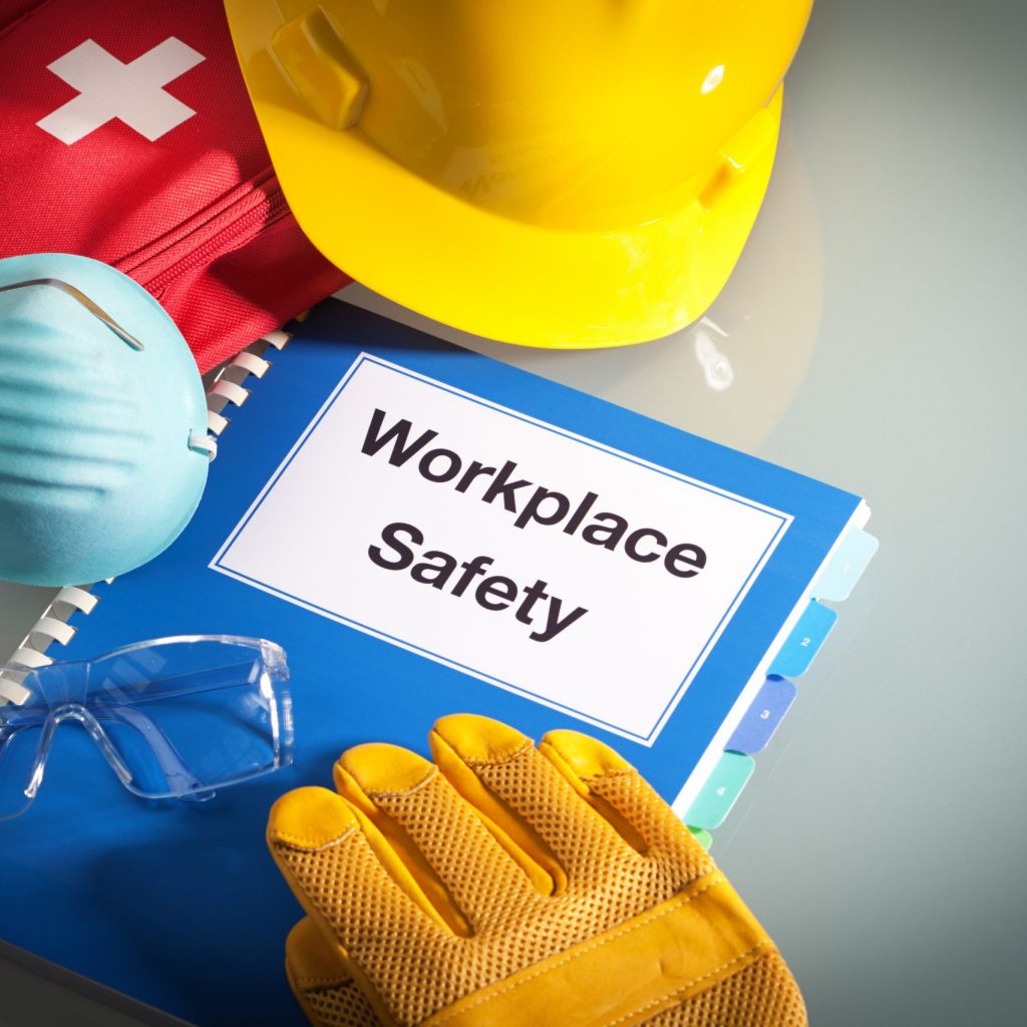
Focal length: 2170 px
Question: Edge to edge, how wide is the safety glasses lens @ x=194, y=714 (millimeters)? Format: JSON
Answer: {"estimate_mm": 69}

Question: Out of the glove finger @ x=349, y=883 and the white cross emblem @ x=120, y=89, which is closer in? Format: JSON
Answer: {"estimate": "glove finger"}

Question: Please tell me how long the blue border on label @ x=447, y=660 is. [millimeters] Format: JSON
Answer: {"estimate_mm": 175}

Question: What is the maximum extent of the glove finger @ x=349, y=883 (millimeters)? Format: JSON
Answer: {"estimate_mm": 70}

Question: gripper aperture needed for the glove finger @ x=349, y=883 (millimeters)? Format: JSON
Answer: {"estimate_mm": 33}

